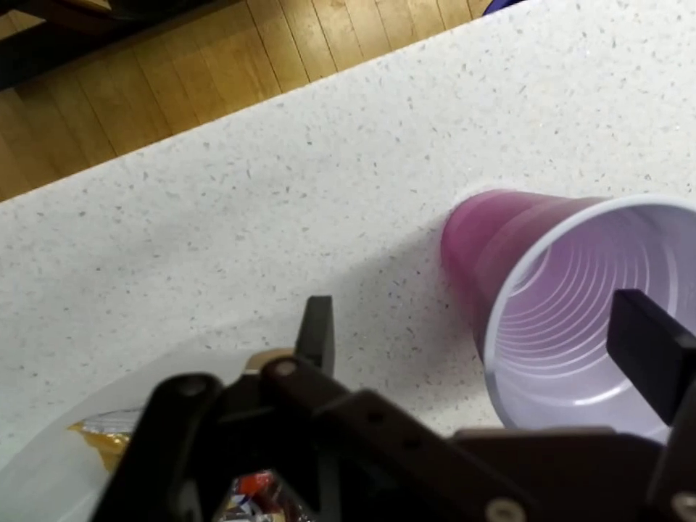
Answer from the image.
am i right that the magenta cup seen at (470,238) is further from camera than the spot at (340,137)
no

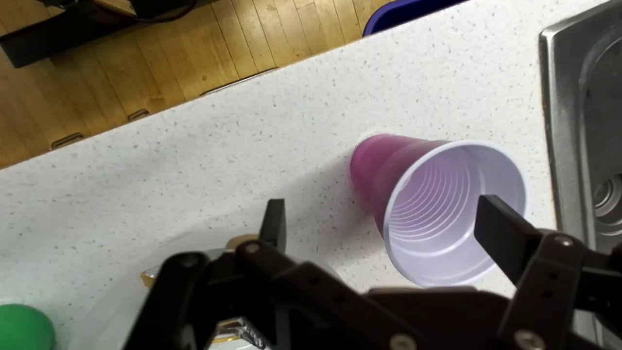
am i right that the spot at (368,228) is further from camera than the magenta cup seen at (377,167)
yes

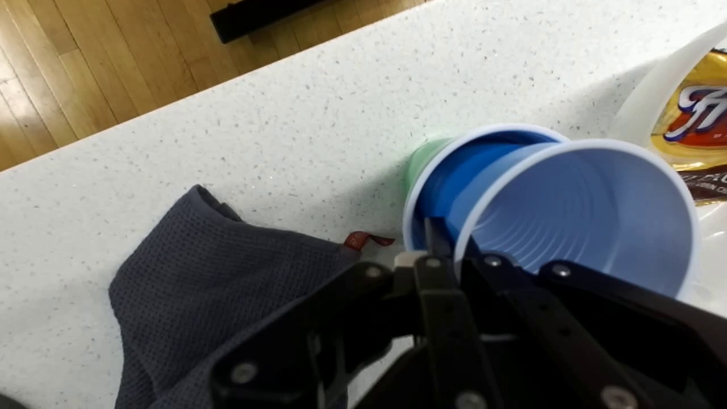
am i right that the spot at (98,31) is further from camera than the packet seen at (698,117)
yes

